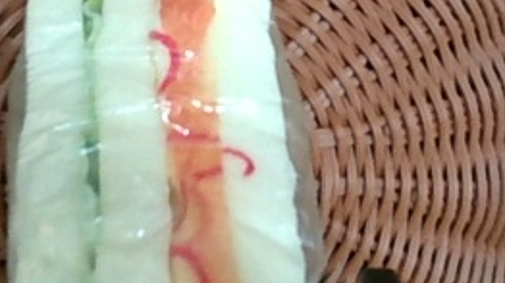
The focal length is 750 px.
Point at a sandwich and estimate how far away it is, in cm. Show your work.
Location: (157, 216)
Edge pixels: (10, 180), (309, 180)
Span in pixels = 309 − 10 = 299 px
Real span ≈ 5.4 cm
Distance = focal length × real span ÷ span in pixels = 750 × 5.4 ÷ 299 = 13.5 cm
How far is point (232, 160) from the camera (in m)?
0.131
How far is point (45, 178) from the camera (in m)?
0.132
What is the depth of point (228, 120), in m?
0.136
